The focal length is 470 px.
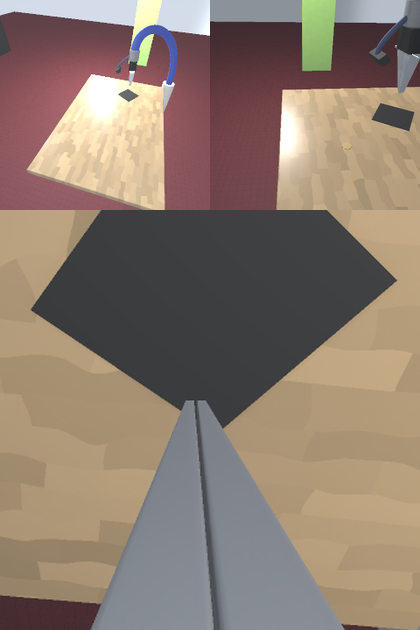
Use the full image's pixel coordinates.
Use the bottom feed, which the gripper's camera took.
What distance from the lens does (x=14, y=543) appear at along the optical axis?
30.0 centimetres

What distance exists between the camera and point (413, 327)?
212 millimetres

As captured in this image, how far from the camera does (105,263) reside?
0.184 meters

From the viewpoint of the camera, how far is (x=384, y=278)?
0.195 meters

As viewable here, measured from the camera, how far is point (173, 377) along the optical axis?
221 millimetres

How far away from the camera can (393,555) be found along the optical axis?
1.032 ft

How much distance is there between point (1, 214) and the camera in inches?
6.78

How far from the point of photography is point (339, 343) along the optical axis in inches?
8.49

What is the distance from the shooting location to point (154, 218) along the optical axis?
17.4 centimetres
